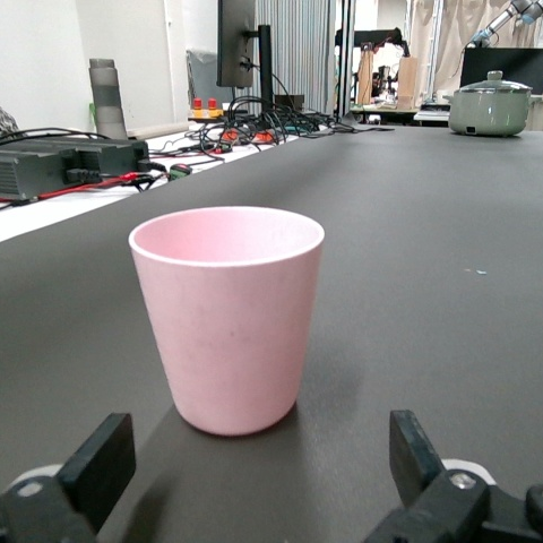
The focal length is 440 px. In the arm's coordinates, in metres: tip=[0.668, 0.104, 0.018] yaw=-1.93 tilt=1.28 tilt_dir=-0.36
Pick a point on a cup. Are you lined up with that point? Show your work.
Cup: pixel (229, 274)
Spot straight below the gripper: (264, 442)
Error right in the image ≈ -0.009 m
Error up in the image ≈ 0.003 m
Image right, in the arm's axes = (cos(yaw), sin(yaw)) = (cos(-1.93), sin(-1.93)) = (-0.352, -0.936)
Image up, in the arm's axes = (-sin(yaw), cos(yaw)) = (0.936, -0.352)
Move = error right × image right + error up × image up = -0.009 × (-0.352, -0.936) + 0.003 × (0.936, -0.352) = (0.006, 0.007) m
Goal = tip + move = (0.668, 0.104) + (0.006, 0.007) = (0.674, 0.111) m
Length of the move = √(0.006² + 0.007²) = 0.009 m
Lined up (within 0.02 m)? 0.009 < 0.02, so yes
